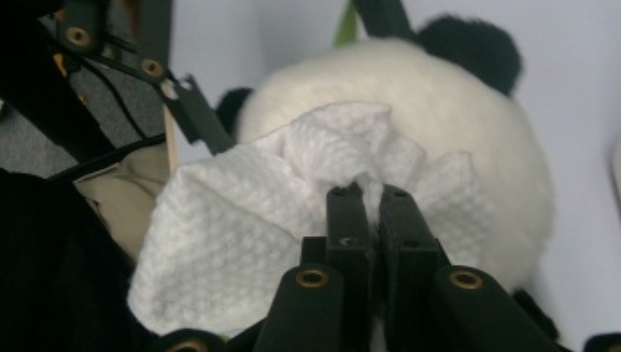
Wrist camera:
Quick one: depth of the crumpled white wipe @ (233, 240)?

Its depth is about 10.2cm.

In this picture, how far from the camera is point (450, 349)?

6.3cm.

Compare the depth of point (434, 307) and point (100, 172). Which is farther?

It's point (100, 172).

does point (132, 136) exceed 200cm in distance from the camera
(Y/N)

N.

